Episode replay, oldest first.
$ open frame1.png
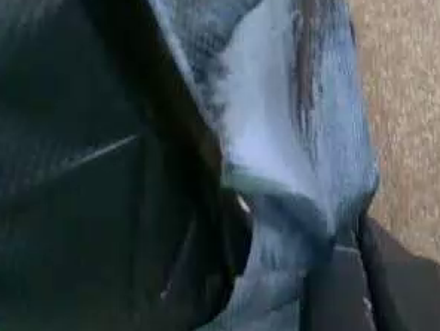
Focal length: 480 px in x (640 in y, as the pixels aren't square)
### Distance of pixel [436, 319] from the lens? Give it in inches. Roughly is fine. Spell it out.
Four inches.

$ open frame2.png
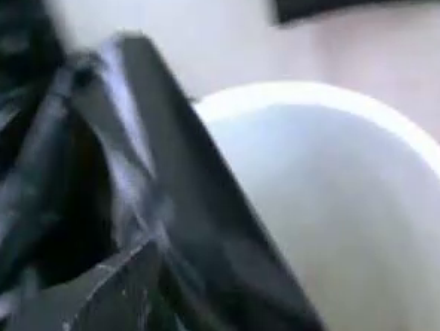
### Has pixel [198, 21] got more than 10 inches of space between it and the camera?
Yes.

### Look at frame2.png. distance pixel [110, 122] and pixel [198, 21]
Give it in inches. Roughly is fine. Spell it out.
Twenty inches.

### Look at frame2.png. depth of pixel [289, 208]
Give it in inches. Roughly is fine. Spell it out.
Fourteen inches.

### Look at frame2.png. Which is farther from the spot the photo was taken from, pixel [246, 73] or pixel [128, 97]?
Pixel [246, 73].

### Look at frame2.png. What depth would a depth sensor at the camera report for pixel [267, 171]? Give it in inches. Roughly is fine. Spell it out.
Thirteen inches.

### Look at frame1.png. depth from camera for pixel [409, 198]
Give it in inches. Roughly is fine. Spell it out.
Thirteen inches.

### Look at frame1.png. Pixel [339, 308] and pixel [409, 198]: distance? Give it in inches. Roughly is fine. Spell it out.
Ten inches.

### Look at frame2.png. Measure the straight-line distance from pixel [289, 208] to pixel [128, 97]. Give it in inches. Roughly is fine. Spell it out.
Seven inches.

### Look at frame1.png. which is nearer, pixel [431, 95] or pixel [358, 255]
Pixel [358, 255].

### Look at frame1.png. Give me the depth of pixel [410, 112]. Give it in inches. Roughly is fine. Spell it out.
Thirteen inches.

